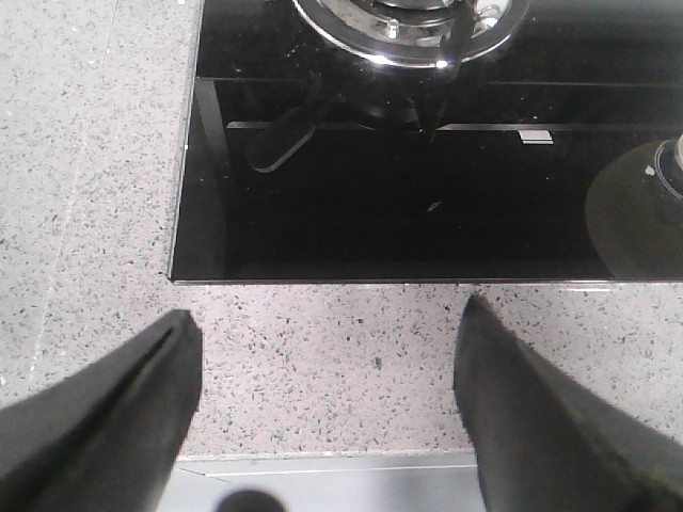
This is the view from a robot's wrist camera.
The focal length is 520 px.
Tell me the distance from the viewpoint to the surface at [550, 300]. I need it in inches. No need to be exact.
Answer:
approximately 11 inches
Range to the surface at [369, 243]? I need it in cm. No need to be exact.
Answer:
approximately 30 centimetres
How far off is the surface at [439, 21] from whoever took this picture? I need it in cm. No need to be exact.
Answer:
approximately 36 centimetres
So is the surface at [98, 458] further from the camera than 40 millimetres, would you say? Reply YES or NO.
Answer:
YES
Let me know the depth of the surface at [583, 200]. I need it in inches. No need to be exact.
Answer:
approximately 12 inches
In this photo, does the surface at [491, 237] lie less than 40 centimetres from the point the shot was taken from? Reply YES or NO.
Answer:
YES
